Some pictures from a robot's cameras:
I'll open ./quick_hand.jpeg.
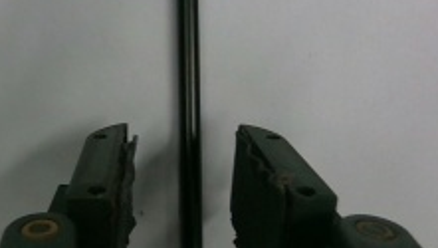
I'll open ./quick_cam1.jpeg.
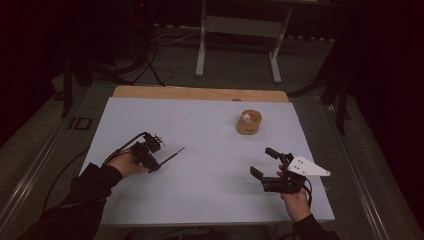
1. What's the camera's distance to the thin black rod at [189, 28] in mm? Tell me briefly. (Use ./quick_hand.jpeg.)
Measured from the camera, the thin black rod at [189, 28] is 115 millimeters away.
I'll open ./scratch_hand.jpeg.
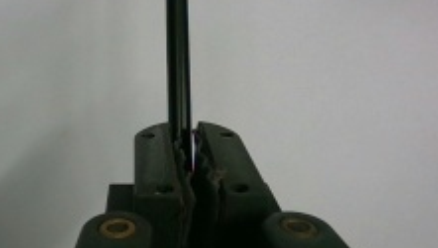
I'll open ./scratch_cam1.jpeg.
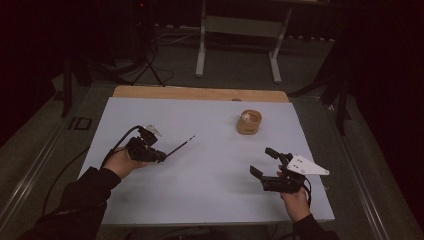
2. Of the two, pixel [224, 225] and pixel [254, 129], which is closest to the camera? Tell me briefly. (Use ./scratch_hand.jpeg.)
The nearer to the camera, of pixel [224, 225] and pixel [254, 129], is pixel [224, 225].
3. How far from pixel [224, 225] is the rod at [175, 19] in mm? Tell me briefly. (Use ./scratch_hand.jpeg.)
The vector from the rod at [175, 19] to pixel [224, 225] has a length of 59 millimeters.
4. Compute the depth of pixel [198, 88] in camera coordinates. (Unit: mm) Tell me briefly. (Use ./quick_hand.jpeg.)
Seen from the camera, pixel [198, 88] lies at a depth of 118 millimeters.
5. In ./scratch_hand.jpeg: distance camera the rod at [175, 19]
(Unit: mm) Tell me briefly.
The rod at [175, 19] sits 115 millimeters from the camera.
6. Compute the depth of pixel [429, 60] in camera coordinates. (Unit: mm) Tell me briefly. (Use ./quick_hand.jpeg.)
From where the picture was taken, pixel [429, 60] is about 132 millimeters away.
